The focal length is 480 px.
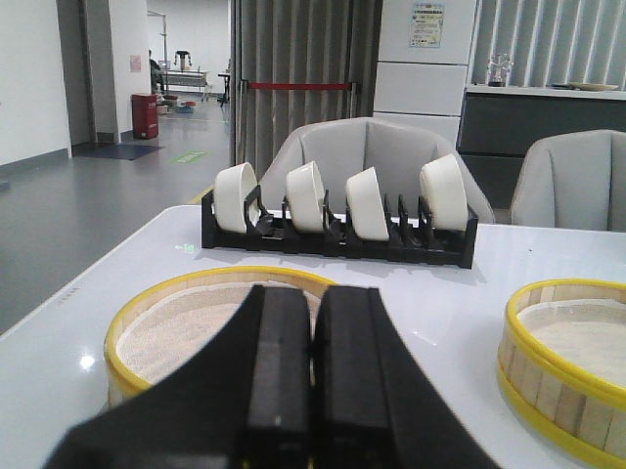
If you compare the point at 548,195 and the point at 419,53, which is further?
the point at 419,53

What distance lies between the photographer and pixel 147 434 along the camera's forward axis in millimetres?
64

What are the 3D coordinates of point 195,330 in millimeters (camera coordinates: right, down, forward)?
(-111, 110, 450)

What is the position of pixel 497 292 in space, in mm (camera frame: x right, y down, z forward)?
(240, 104, 629)

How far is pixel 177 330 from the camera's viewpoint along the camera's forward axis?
44.8 cm

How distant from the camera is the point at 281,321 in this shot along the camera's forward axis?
3.88 inches

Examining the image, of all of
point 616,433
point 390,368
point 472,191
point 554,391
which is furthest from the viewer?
point 472,191

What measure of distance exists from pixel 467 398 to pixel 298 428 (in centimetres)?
39.7

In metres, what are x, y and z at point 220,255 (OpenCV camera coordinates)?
(-0.137, 0.063, 0.705)

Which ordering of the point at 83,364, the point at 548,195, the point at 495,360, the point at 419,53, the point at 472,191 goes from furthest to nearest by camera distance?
the point at 419,53
the point at 548,195
the point at 472,191
the point at 495,360
the point at 83,364

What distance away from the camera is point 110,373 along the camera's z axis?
340 millimetres

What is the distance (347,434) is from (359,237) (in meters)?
0.647

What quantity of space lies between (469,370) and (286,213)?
40.1cm

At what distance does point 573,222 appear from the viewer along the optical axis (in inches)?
40.72

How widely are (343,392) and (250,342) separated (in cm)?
2.1

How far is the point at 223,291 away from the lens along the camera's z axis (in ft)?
1.632

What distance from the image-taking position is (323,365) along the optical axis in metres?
0.087

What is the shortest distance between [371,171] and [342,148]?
1.154ft

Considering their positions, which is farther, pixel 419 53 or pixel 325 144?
pixel 419 53

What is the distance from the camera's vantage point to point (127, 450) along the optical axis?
0.200 ft

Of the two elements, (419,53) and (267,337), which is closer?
(267,337)

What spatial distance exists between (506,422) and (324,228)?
1.260ft

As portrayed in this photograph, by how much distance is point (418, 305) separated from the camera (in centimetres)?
58.4
